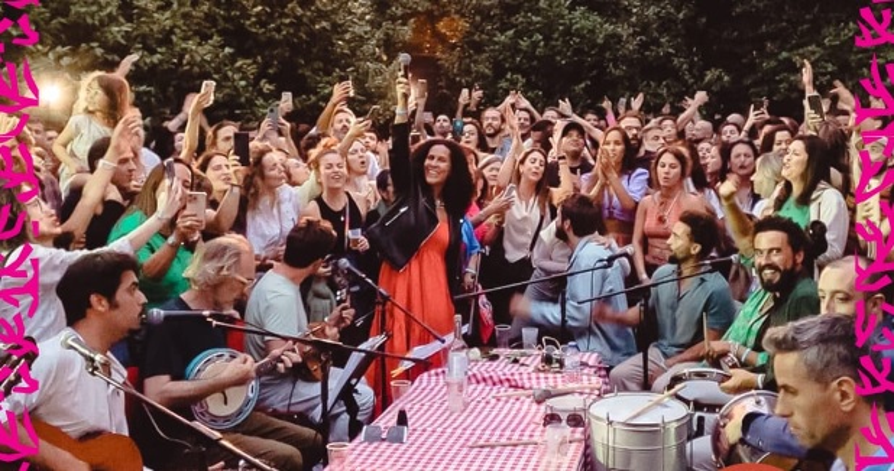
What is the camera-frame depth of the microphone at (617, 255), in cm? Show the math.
Edges: (605, 260), (632, 256)
Actual size across the view: about 14.5 cm
Apparent size = sqrt((632 - 605)^2 + (260 - 256)^2) = 27 px
Focal length: about 960 px
Distance = focal length * actual size / apparent size = 960 * 14.5 / 27 = 515.6 cm
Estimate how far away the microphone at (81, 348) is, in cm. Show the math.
Edges: (63, 336), (105, 364)
Actual size across the view: about 16.4 cm
Apparent size = sqrt((105 - 63)^2 + (364 - 336)^2) = 50 px
Distance = focal length * actual size / apparent size = 960 * 16.4 / 50 = 314.9 cm
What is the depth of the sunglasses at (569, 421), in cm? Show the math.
Edges: (542, 419), (585, 421)
Actual size across the view: about 16.4 cm
Apparent size = sqrt((585 - 542)^2 + (421 - 419)^2) = 43 px
Distance = focal length * actual size / apparent size = 960 * 16.4 / 43 = 366.1 cm
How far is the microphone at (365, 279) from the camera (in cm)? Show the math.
Edges: (337, 260), (392, 298)
Actual size across the view: about 32.0 cm
Apparent size = sqrt((392 - 337)^2 + (298 - 260)^2) = 67 px
Distance = focal length * actual size / apparent size = 960 * 32.0 / 67 = 458.5 cm
